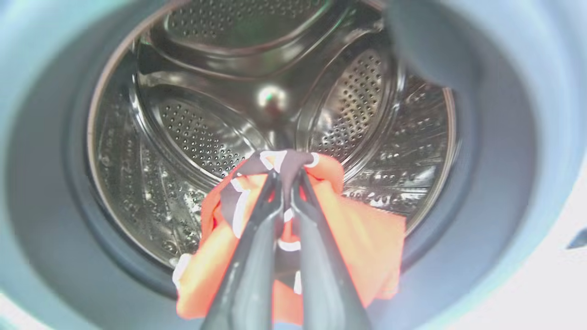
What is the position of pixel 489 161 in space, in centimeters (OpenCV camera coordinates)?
(13.9, 0.2, 15.5)

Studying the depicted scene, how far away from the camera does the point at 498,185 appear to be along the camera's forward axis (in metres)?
0.15

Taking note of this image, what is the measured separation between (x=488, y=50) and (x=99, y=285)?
27.6cm

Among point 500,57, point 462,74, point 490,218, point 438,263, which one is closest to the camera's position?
point 500,57

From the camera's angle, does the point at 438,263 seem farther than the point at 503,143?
Yes

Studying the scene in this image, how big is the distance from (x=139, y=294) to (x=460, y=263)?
0.28 metres

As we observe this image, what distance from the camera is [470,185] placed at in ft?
0.60

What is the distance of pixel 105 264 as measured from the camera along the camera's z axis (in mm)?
177

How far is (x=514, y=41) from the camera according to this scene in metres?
0.08

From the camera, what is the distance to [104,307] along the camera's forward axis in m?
0.16

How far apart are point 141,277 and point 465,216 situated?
0.980 feet

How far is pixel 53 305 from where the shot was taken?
141 mm

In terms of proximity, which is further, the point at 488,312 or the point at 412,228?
the point at 412,228

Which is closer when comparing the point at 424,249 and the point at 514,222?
the point at 514,222

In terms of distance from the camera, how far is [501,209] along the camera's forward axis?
15.2cm

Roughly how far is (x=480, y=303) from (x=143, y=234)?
0.32 metres

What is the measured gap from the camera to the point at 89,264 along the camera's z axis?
0.16 metres

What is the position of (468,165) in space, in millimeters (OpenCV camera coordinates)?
(146, 5, 184)

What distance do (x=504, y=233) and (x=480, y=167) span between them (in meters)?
0.05

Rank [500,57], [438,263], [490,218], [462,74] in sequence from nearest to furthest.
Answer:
[500,57], [462,74], [490,218], [438,263]

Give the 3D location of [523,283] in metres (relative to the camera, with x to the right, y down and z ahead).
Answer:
(0.184, 0.099, 0.169)

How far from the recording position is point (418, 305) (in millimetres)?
210
